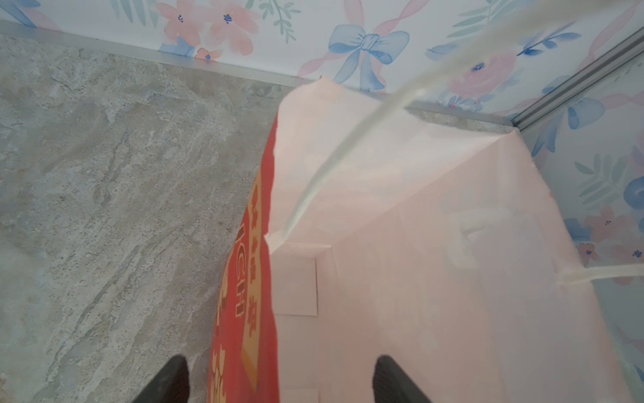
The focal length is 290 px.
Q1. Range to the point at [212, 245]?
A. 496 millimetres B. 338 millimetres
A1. B

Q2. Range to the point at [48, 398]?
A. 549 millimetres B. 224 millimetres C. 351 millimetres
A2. B

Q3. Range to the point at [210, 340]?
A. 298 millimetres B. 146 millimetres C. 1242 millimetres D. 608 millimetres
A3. A

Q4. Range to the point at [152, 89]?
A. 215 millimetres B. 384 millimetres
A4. B

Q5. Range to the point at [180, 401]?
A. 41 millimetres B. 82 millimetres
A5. B

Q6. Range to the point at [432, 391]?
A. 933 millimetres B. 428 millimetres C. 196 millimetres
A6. C

